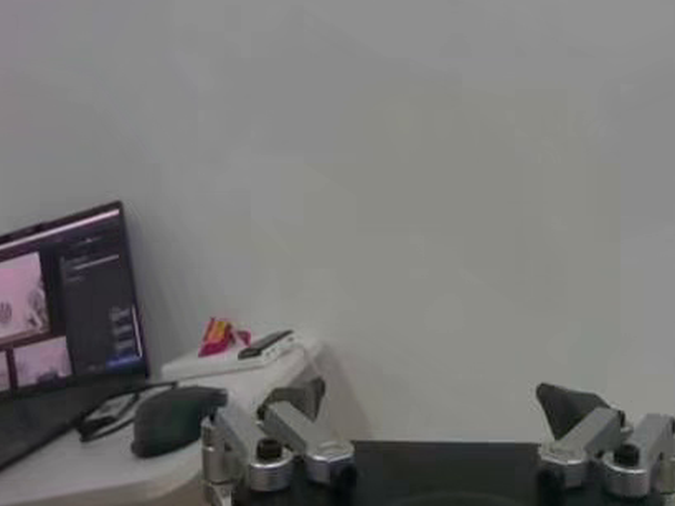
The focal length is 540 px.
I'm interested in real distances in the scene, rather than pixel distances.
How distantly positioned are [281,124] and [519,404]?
46.7 centimetres

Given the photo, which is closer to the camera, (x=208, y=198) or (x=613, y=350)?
(x=613, y=350)

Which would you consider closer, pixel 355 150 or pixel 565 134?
pixel 565 134

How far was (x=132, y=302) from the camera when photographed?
30.93 inches

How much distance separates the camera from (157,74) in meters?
0.763

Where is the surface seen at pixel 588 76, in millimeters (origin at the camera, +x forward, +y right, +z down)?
(581, 283, -200)

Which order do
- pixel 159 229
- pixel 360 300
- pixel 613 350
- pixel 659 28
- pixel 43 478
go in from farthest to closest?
pixel 159 229
pixel 360 300
pixel 613 350
pixel 659 28
pixel 43 478

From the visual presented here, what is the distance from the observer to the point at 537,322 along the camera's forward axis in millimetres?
637

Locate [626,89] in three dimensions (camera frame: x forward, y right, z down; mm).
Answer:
(570, 323, -183)

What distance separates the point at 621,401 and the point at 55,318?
30.65 inches

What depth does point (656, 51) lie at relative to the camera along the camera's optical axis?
1.819ft

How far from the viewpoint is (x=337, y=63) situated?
2.221 feet

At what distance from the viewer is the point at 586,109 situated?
1.924ft

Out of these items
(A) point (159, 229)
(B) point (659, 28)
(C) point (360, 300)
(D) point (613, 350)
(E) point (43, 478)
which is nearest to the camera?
(E) point (43, 478)

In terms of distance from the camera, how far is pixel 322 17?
67.5 cm

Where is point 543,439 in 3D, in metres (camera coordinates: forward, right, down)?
(0.653, 0.260, 0.235)

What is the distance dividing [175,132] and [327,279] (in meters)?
0.286

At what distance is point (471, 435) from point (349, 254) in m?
0.283

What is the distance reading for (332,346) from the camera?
73.0 centimetres

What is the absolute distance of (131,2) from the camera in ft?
2.500

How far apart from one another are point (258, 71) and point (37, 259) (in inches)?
17.14

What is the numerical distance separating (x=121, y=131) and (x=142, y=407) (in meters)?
0.455

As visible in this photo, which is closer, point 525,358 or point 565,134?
point 565,134
